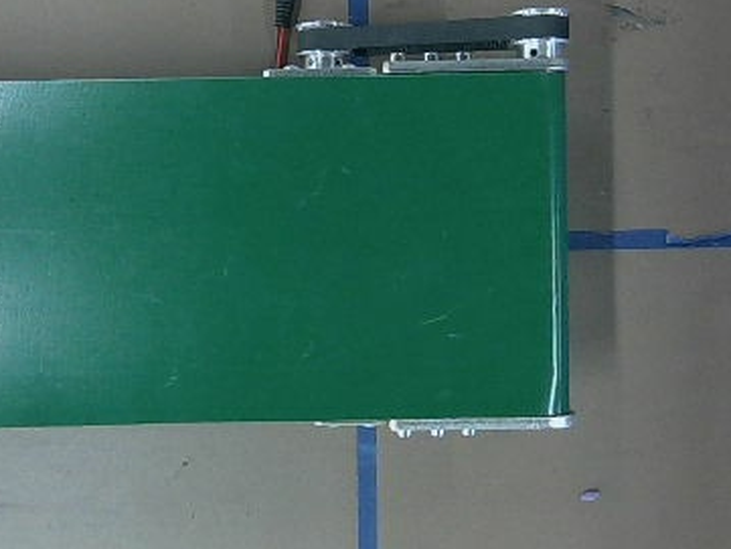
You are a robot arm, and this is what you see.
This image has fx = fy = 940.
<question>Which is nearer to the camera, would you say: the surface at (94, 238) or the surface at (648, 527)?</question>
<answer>the surface at (94, 238)</answer>
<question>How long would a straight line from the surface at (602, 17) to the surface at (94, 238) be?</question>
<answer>roughly 26.9 cm</answer>
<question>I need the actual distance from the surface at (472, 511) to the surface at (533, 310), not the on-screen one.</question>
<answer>roughly 13.1 cm</answer>
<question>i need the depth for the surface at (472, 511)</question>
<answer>roughly 48.5 cm</answer>
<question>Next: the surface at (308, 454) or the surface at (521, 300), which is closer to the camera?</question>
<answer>the surface at (521, 300)</answer>
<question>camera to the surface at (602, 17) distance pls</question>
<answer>roughly 46.5 cm</answer>
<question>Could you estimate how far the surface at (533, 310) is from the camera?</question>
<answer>roughly 41.0 cm</answer>
